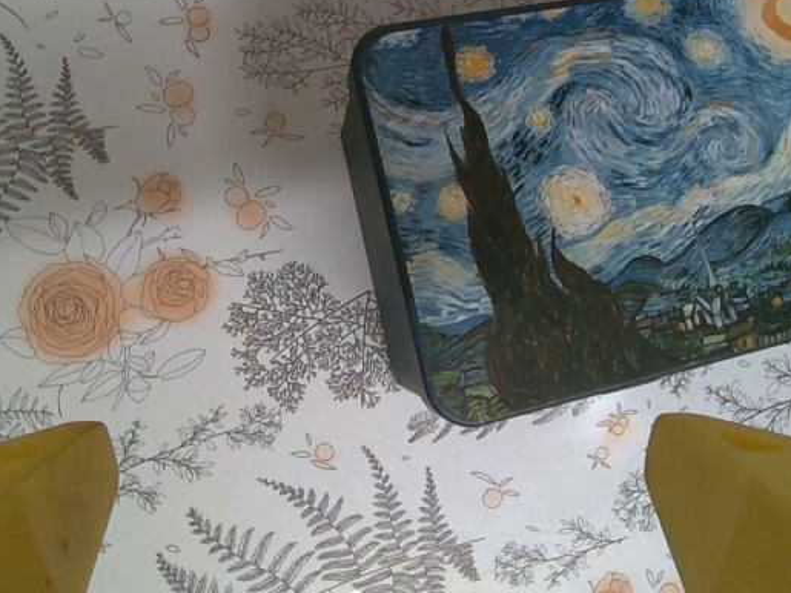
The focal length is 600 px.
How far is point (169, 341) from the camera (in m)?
0.242
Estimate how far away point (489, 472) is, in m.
0.251
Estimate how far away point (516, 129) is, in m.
0.193
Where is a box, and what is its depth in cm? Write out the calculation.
Location: (596, 194)
Endpoints: (571, 1), (651, 380)
Size in the image = sqrt((651 - 571)^2 + (380 - 1)^2) = 387 px
Physical size: about 12.7 cm
Distance = focal length * physical size / size in the image = 600 * 12.7 / 387 = 19.7 cm
